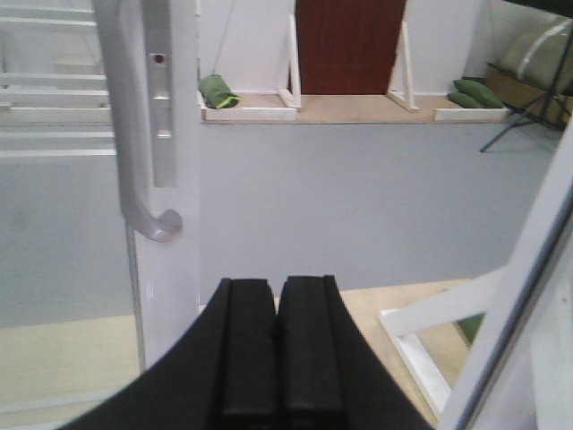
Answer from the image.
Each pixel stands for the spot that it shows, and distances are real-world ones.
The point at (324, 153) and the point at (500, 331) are 172 centimeters apart.
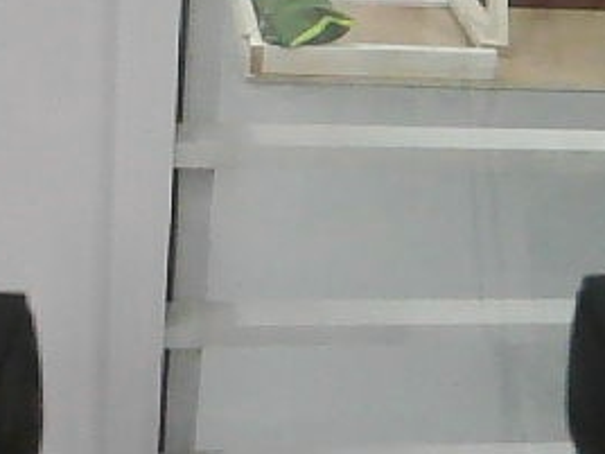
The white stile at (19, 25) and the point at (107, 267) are 8 centimeters apart.
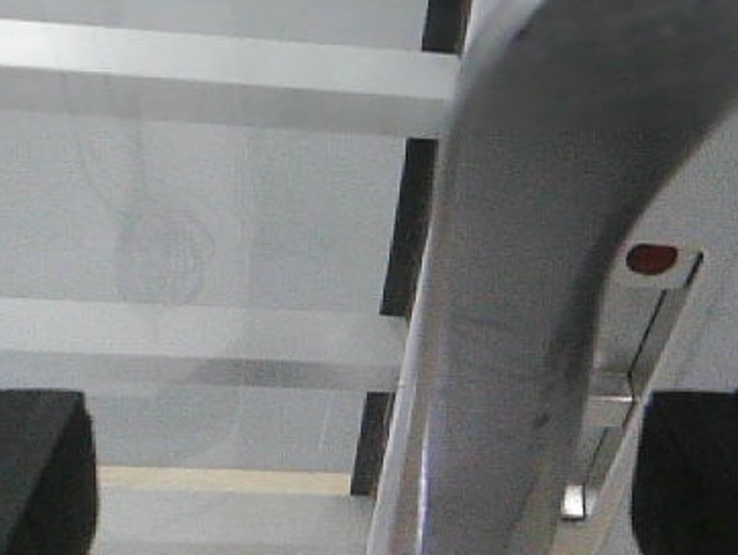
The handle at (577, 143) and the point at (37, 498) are 6 centimeters apart.
